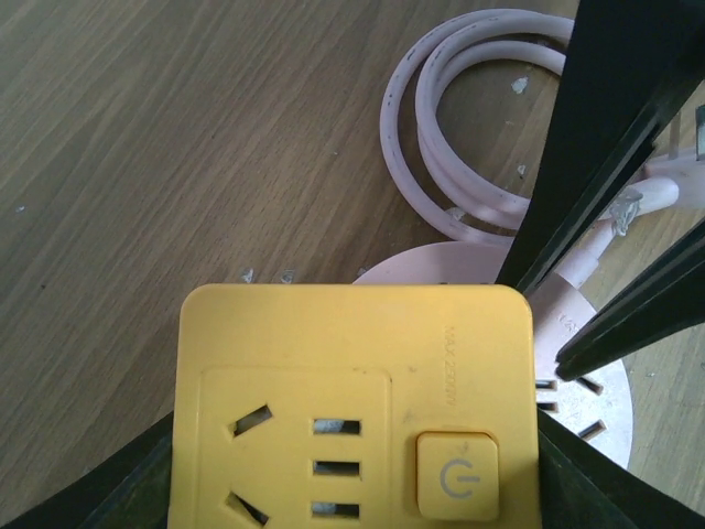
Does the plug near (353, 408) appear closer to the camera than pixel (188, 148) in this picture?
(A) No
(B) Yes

(B)

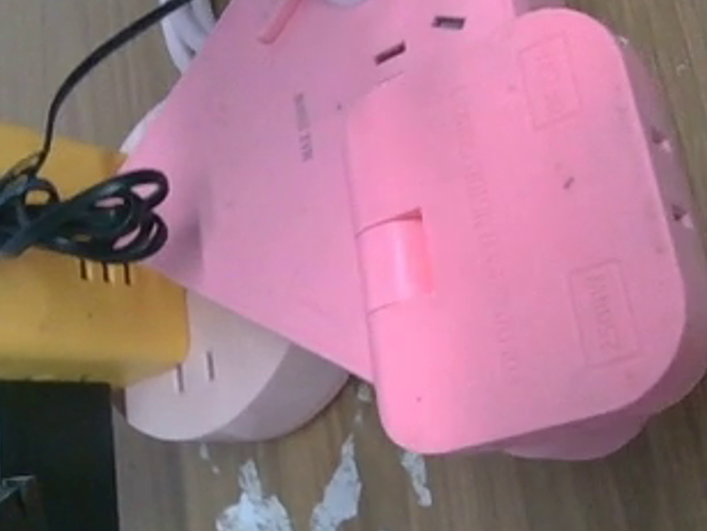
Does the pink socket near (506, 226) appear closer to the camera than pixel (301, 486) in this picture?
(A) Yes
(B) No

(A)

